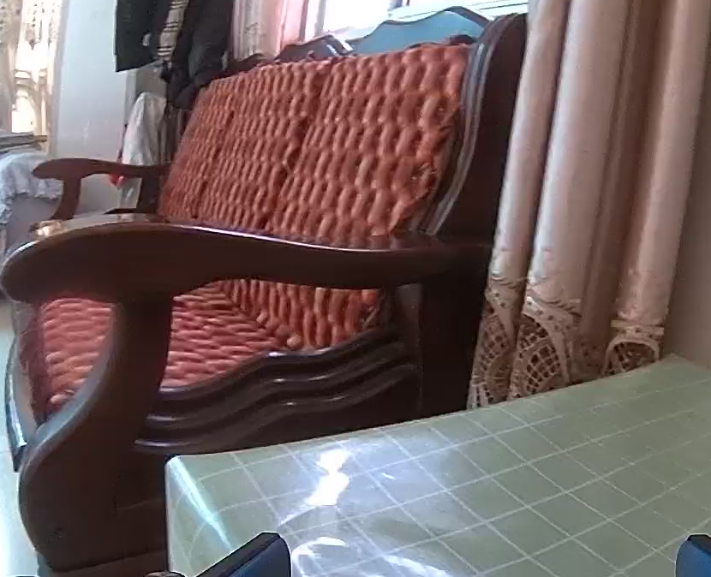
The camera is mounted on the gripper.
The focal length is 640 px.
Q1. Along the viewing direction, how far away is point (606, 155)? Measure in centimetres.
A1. 62.9 cm

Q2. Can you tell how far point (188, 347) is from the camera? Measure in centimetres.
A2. 92.4 cm

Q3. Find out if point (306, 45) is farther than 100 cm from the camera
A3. yes

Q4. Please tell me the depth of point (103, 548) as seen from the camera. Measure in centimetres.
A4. 62.2 cm

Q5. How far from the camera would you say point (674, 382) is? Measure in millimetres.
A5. 546 mm

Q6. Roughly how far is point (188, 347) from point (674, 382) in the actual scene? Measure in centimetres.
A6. 66.5 cm

